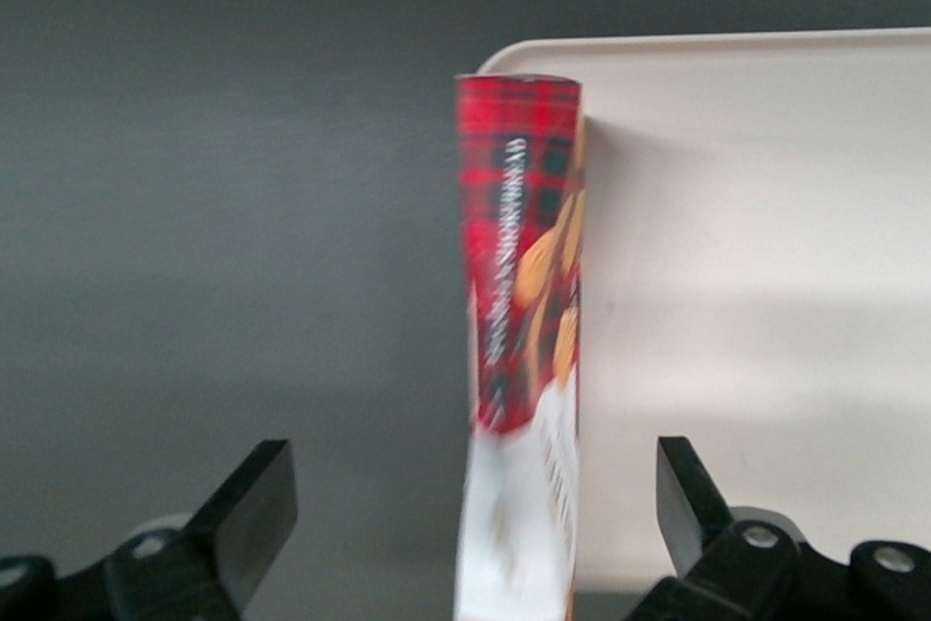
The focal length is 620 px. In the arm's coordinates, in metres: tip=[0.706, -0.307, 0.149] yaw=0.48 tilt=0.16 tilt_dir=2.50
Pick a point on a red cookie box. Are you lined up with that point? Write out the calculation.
Red cookie box: at (519, 332)
Spot straight below the gripper: (489, 399)
Offset right in the image ≈ 0.009 m
Offset up in the image ≈ 0.022 m
Image right, in the arm's axes = (cos(yaw), sin(yaw)) = (cos(0.48), sin(0.48)) = (0.887, 0.462)
Image up, in the arm's axes = (-sin(yaw), cos(yaw)) = (-0.462, 0.887)
Move = offset right · image right + offset up · image up = 0.009 · (0.887, 0.462) + 0.022 · (-0.462, 0.887) = (-0.002, 0.024) m
Goal = tip + move = (0.706, -0.307) + (-0.002, 0.024) = (0.704, -0.283) m
Distance to move = √((-0.002)² + 0.024²) = 0.024 m
Lined up (within 0.02 m)? 0.024 ≥ 0.02, so no
